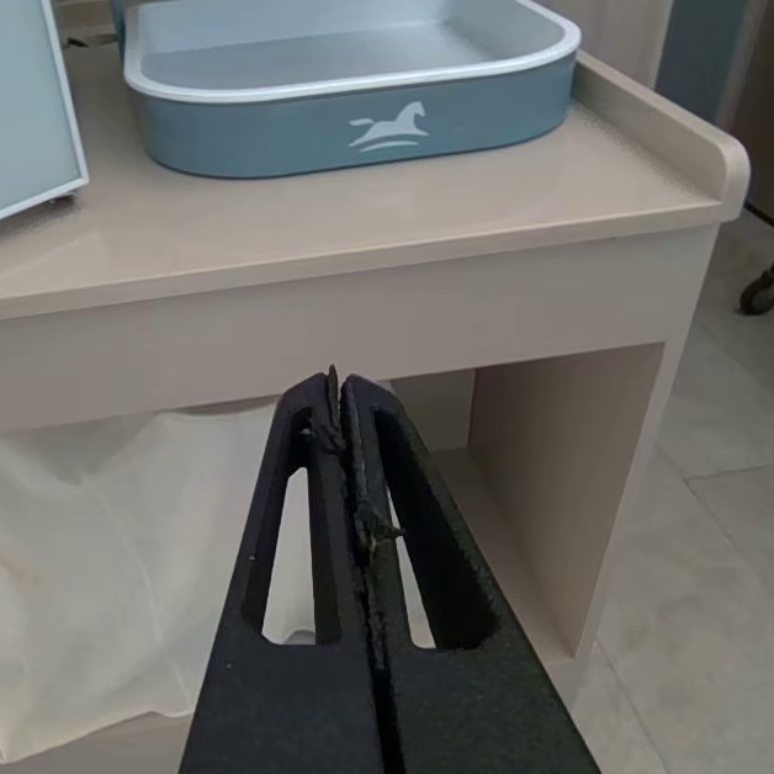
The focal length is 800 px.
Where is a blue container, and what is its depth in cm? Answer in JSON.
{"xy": [238, 118], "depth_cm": 53.8}
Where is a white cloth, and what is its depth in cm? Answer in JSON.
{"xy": [41, 540], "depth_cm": 71.6}
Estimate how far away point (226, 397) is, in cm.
54.0
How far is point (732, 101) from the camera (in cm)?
221.6
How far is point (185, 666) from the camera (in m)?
0.772
